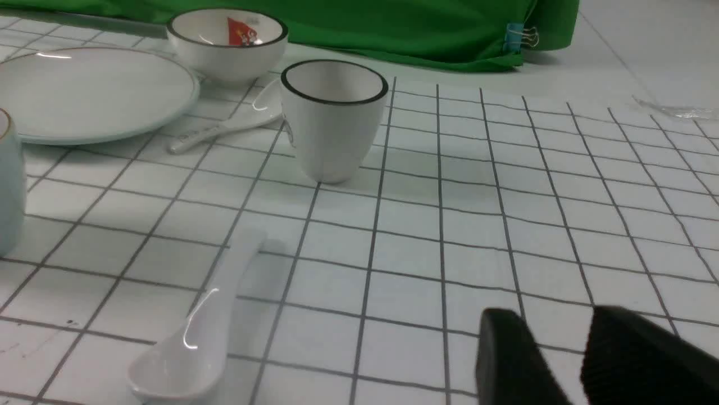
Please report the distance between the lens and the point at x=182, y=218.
35.2 centimetres.
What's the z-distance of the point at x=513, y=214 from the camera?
40.0 centimetres.
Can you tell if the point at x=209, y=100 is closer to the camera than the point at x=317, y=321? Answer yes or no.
No.
